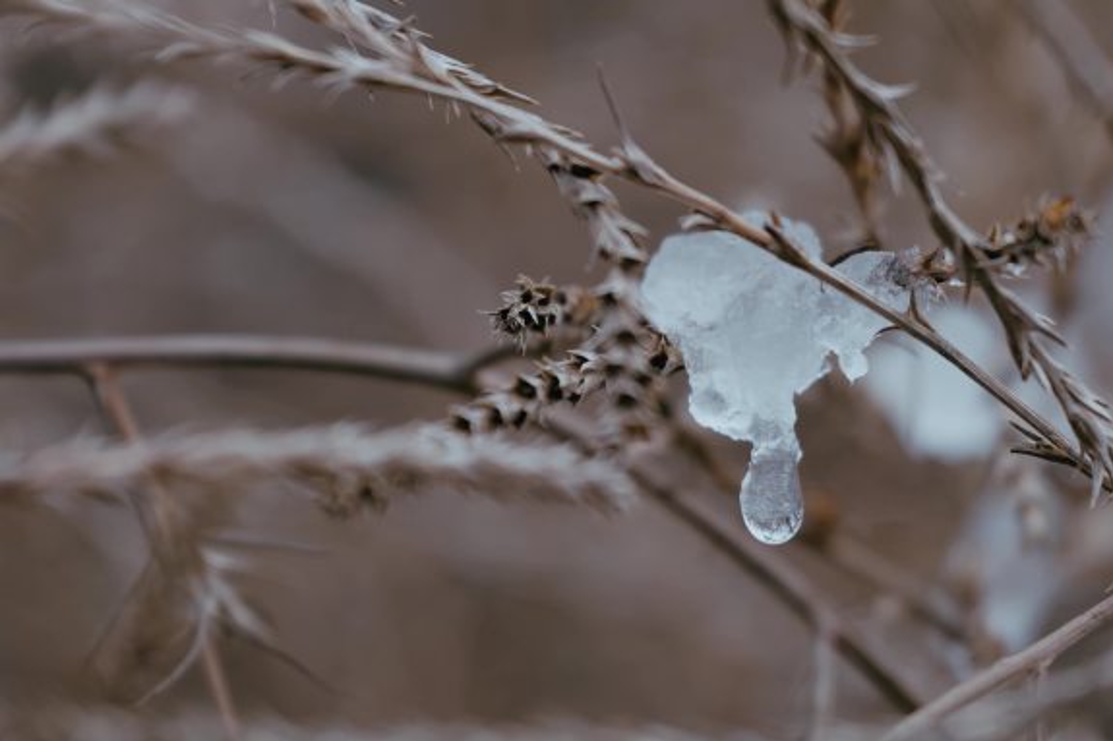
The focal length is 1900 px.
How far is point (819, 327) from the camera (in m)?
0.154
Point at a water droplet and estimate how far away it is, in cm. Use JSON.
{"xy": [773, 494], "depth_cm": 15.2}
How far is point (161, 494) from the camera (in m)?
0.184
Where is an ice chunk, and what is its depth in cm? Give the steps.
Location: (761, 349)
Edges: (750, 217), (781, 542)
Span in the image = sqrt((781 - 750)^2 + (542 - 217)^2) = 326 px
Actual span: about 2.7 cm
Distance = focal length * actual span / span in the image = 1900 * 2.7 / 326 = 15.7 cm
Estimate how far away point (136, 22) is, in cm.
14.4
